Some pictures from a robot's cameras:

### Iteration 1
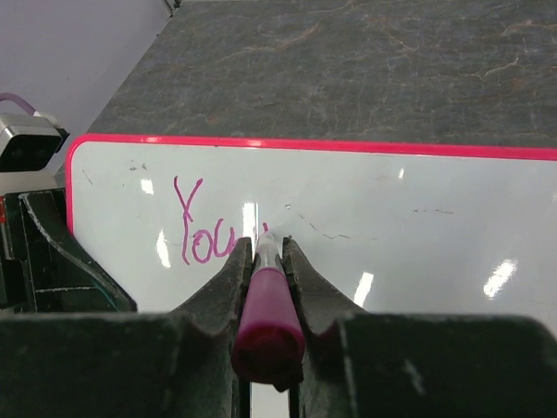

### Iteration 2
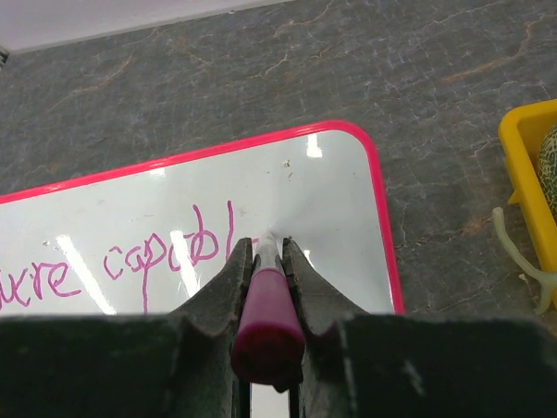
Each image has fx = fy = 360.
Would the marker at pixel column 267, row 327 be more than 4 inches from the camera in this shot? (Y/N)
N
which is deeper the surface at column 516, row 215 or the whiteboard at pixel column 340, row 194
the surface at column 516, row 215
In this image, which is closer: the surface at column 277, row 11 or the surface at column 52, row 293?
the surface at column 52, row 293
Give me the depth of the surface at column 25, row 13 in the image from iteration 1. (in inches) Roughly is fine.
23 inches
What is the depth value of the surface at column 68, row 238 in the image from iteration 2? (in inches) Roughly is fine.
10 inches
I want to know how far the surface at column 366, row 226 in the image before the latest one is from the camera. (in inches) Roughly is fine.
8 inches
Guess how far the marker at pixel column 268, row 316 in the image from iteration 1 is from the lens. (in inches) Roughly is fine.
3 inches
